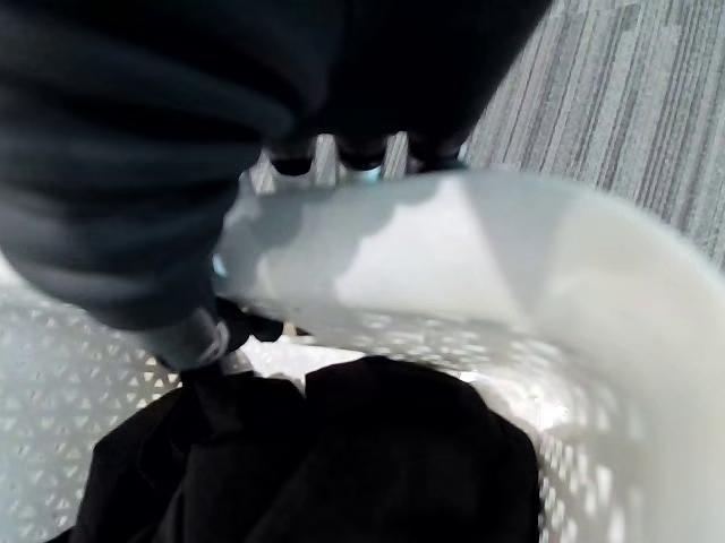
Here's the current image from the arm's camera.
From the camera's viewpoint, the closer of point (x=566, y=118) and point (x=248, y=456) is point (x=248, y=456).
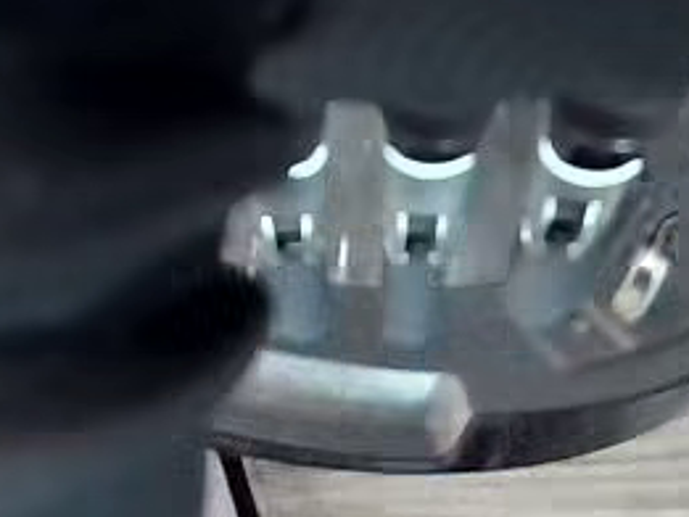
From the camera's viewpoint, the closer of point (x=648, y=444) and point (x=114, y=320) is point (x=114, y=320).
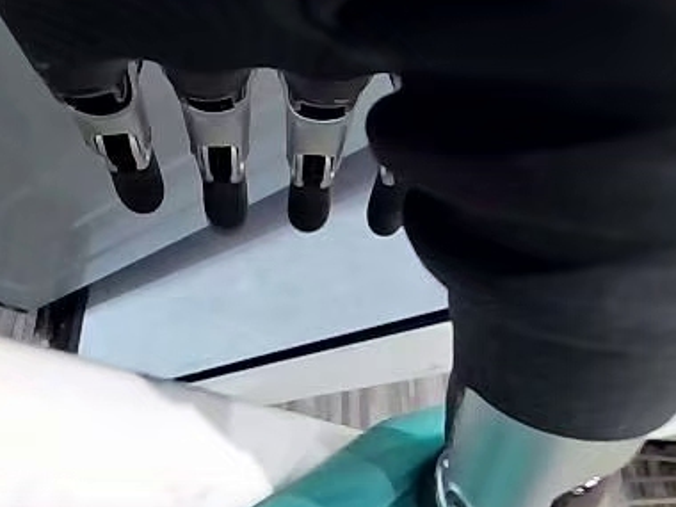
From the camera's viewpoint, the closer of point (x=643, y=347) and point (x=344, y=500) is point (x=643, y=347).
